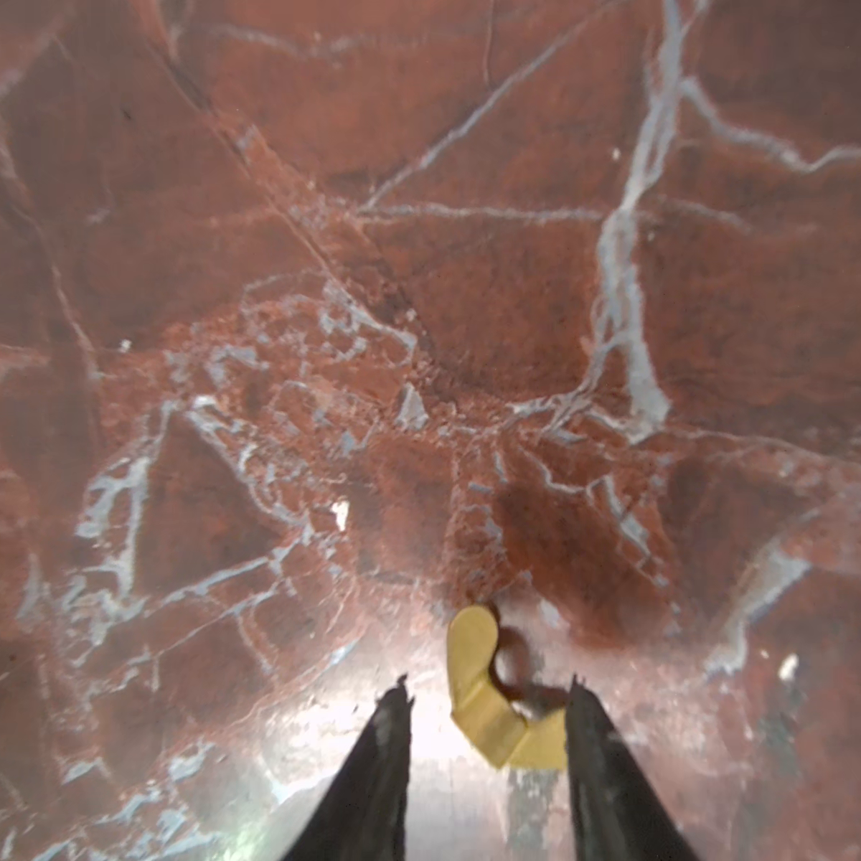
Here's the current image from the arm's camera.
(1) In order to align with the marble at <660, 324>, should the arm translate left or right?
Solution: right
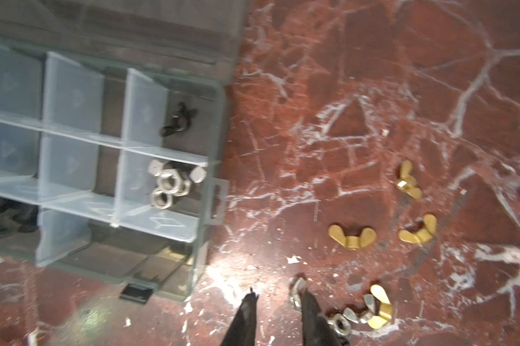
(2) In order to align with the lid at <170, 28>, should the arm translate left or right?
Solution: left
